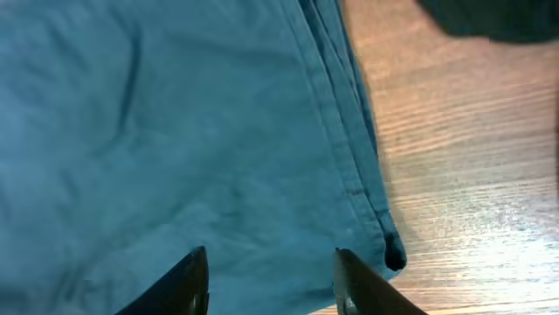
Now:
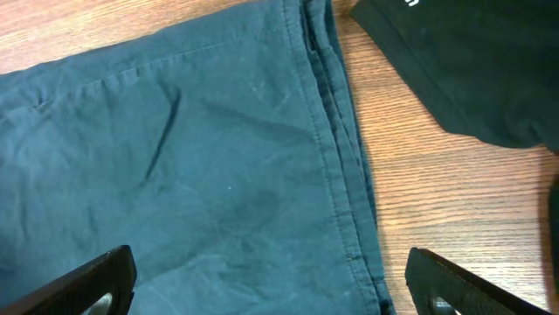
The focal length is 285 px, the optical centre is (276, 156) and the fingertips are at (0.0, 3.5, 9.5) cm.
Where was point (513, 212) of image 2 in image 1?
[527, 123]
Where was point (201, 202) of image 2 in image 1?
[182, 149]
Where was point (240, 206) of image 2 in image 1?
[225, 148]
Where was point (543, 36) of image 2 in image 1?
out of view
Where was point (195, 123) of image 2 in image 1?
[163, 60]
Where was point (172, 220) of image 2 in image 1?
[153, 172]
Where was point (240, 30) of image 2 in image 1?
out of view
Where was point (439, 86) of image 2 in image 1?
out of view
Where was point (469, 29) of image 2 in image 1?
out of view
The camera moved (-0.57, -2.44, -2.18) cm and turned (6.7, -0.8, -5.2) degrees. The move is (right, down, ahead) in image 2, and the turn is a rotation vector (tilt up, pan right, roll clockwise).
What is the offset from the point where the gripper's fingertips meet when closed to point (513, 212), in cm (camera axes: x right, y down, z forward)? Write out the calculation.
In image 1: (527, 123)
Lens distortion: small
Corrected for the turn = (527, 123) rotated by (-6.7, 0.8, 5.2) degrees = (534, 179)
Disparity in y = 179 - 212 = -33 px
Pixels from centre = 179 - 156 = 23 px
Depth = (focal length · move down - pixels from centre · move ahead) / disparity = (285 · (-2.44) - 23 · (-2.18)) / (-33) = (-695.4 - (-50.14)) / (-33) = -645.26 / (-33) = 19.6 cm
Right of the camera ≈ 16.5 cm
Down from the camera ≈ 3.9 cm
From the fingertips = (right, down, depth) - fingertips = (16.5, 3.9, 19.6) - (0.0, 3.5, 9.5) = (16.5, 0.4, 10.1) cm
Between the fingers? no
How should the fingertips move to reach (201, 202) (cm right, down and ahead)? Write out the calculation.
In image 1: (182, 149)
Lens distortion: small
Corrected for the turn = (182, 149) rotated by (-6.7, 0.8, 5.2) degrees = (186, 174)
Disparity in y = 174 - 202 = -28 px
Pixels from centre = 174 - 156 = 18 px
Depth = (focal length · move down - pixels from centre · move ahead) / disparity = (285 · (-2.44) - 18 · (-2.18)) / (-28) = (-695.4 - (-39.24)) / (-28) = -656.16 / (-28) = 23.4 cm
Right of the camera = (x - centre x) · depth / focal length = (201 - 276) · 23.4 / 285 = -6.2 cm
Down from the camera = (y - centre y) · depth / focal length = (202 - 156) · 23.4 / 285 = 3.8 cm
From the fingertips = (right, down, depth) - fingertips = (-6.2, 3.8, 23.4) - (0.0, 3.5, 9.5) = (-6.2, 0.3, 13.9) cm
Between the fingers? no
